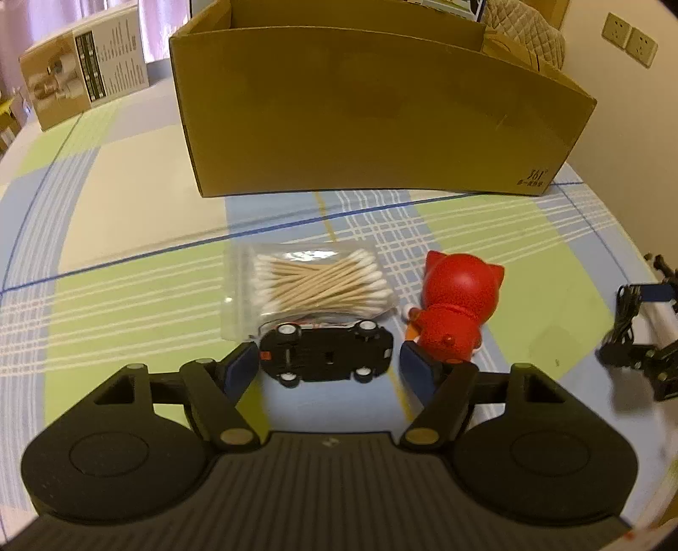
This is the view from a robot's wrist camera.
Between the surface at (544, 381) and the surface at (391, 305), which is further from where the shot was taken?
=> The surface at (391, 305).
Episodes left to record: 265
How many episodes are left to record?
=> 265 episodes
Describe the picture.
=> A black gripper has a small toy car between its fingers above a checked tablecloth, with a packet of cotton swabs, a red cat-like figure and a large cardboard box beyond.
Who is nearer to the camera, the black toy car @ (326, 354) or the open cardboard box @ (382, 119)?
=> The black toy car.
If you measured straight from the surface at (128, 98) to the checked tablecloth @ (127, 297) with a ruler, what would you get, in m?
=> ~0.324 m.
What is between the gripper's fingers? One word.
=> car
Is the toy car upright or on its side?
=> on its side
